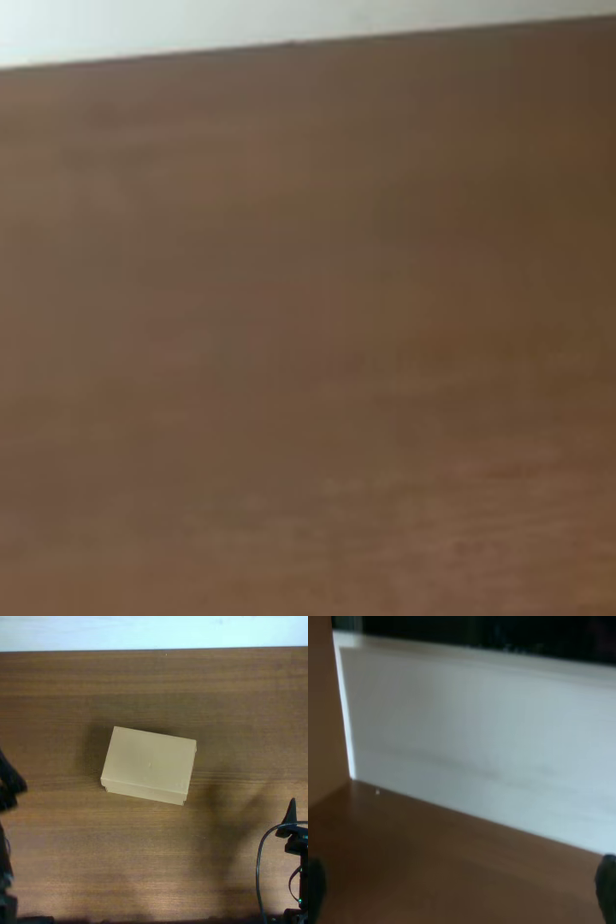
In this photo, of the spot at [163, 213] and the spot at [476, 555], the more distant one is the spot at [163, 213].
Comparing the spot at [5, 394] and the spot at [433, 280], the more distant object is the spot at [433, 280].
Measured from the camera, the spot at [413, 571] is 35 cm away.
In this image, the depth of the spot at [284, 484] is roughly 38 cm.
In the real scene, the spot at [433, 280] and the spot at [413, 571] are separated by 15 cm, point to point.
The distance from the spot at [163, 213] to the spot at [476, 555] is 21 cm.
The distance between the camera and the spot at [378, 437] comes out to 40 cm.
